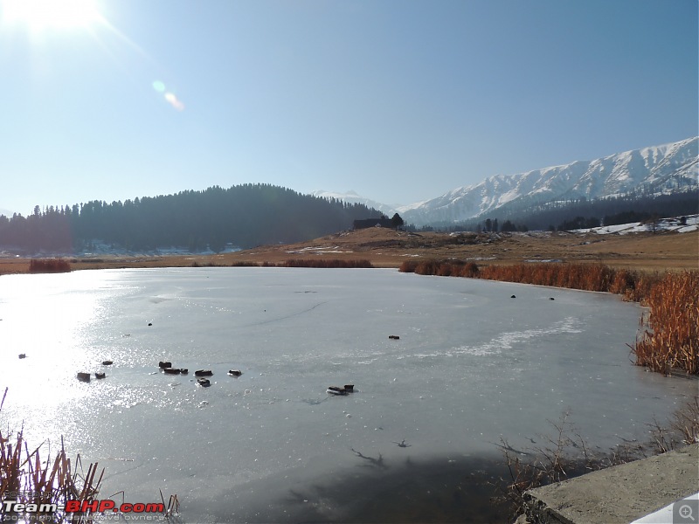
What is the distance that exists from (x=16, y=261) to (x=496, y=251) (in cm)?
6810

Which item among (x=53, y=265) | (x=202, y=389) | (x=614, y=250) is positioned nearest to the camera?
(x=202, y=389)

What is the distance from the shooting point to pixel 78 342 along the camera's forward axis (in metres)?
8.33

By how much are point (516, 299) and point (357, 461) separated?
1300 cm

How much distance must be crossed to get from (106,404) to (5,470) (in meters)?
1.97

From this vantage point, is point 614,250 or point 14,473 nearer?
point 14,473

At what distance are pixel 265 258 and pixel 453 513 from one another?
54811 millimetres

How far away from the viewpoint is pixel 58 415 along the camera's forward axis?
4.66 metres

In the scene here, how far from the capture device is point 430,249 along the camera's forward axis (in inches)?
2571

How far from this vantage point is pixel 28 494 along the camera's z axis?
301cm

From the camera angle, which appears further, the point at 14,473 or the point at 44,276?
the point at 44,276

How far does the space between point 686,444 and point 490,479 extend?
6.28 feet

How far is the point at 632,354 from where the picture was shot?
7582mm

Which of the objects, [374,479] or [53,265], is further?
[53,265]

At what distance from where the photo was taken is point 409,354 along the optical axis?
7547 mm

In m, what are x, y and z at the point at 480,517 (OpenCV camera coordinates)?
(0.94, 1.83, 3.05)

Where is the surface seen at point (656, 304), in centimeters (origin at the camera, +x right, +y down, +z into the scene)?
(715, 99, 991)

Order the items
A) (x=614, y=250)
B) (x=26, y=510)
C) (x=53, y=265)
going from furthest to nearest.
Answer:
(x=614, y=250)
(x=53, y=265)
(x=26, y=510)

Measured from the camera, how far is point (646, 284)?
50.9 ft

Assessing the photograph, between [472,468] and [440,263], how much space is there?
1068 inches

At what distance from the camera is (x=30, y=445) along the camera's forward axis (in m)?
3.91

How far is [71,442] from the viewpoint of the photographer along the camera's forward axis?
405 cm

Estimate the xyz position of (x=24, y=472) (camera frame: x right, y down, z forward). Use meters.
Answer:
(-2.39, 1.55, 3.14)
